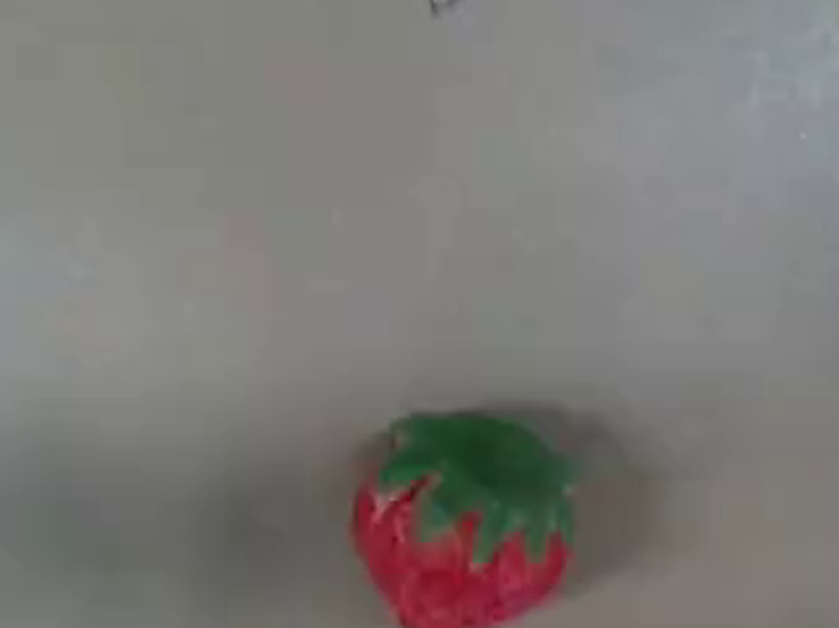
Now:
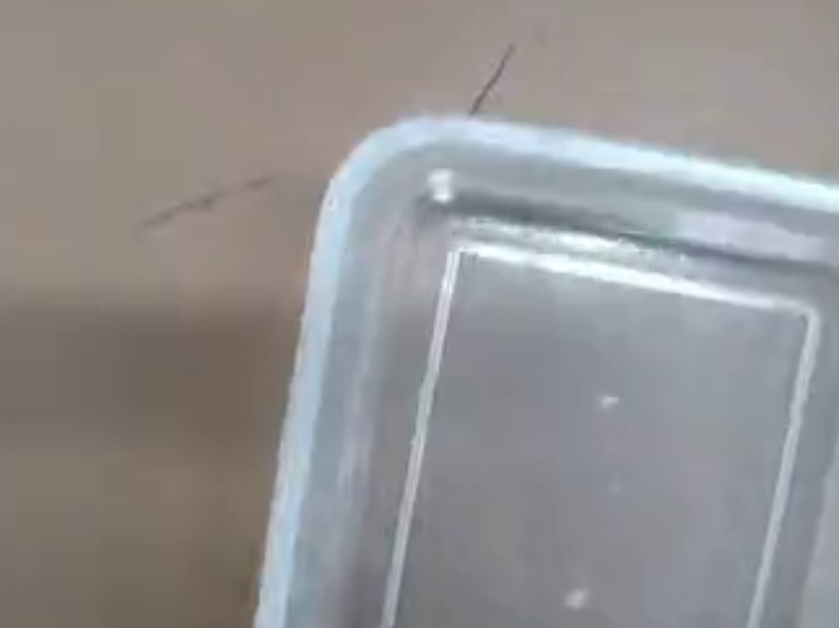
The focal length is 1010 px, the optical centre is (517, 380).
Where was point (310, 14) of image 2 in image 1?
out of view
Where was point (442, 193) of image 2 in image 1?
out of view
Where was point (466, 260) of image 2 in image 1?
out of view
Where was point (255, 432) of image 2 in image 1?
out of view
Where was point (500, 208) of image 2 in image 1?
out of view
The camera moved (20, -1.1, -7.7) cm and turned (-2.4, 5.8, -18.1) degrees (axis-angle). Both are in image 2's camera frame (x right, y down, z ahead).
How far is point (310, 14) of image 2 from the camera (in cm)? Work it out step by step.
Same point in image 1: out of view, so can't triangulate
Depth by eye ≈ 22.5 cm
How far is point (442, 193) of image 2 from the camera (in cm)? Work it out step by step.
Same point in image 1: out of view, so can't triangulate
Depth by eye ≈ 22.6 cm
